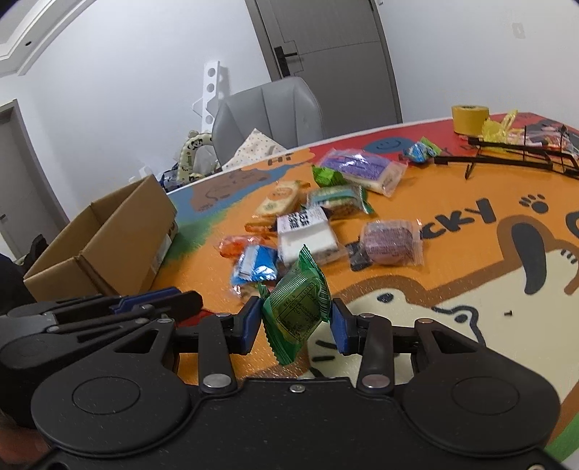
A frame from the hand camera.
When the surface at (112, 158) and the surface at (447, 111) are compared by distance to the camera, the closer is the surface at (447, 111).
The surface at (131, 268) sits 25.7cm from the camera.
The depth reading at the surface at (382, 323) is 9.0cm.
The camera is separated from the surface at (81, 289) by 19.6cm.
